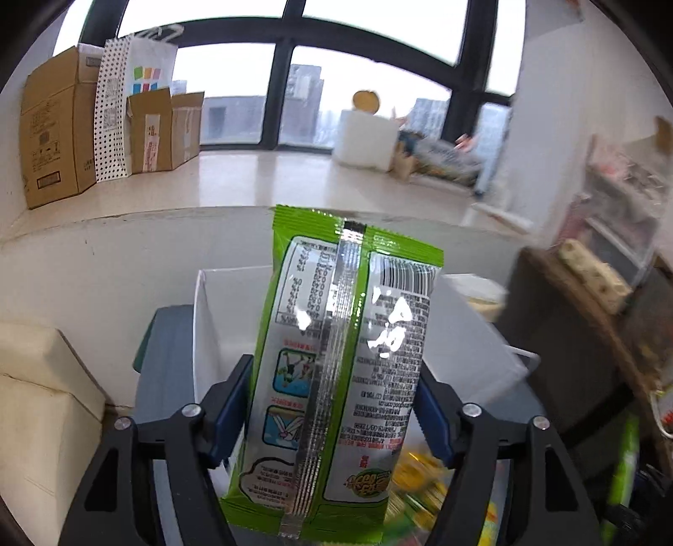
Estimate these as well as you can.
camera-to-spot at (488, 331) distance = 0.249 m
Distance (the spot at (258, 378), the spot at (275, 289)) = 0.034 m
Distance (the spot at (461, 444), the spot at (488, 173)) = 0.949 m
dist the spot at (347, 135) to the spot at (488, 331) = 0.660 m
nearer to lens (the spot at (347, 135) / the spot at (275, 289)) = the spot at (275, 289)
